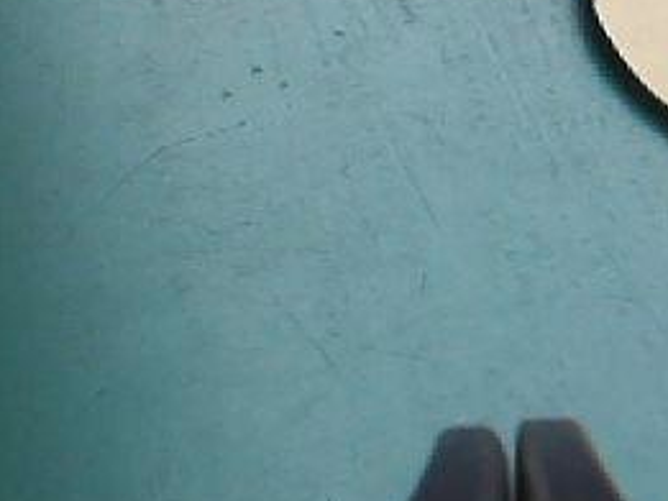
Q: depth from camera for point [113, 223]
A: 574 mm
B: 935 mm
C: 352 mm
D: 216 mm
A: C
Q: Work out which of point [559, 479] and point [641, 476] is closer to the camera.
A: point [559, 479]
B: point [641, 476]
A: A
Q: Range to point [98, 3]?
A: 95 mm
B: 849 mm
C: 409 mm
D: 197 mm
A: C
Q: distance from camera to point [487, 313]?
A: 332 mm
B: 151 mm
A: A
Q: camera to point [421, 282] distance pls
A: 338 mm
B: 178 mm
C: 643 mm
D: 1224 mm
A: A
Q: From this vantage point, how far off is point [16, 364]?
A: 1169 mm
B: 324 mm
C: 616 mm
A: B
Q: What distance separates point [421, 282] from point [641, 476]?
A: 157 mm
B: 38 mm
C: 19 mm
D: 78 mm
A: D
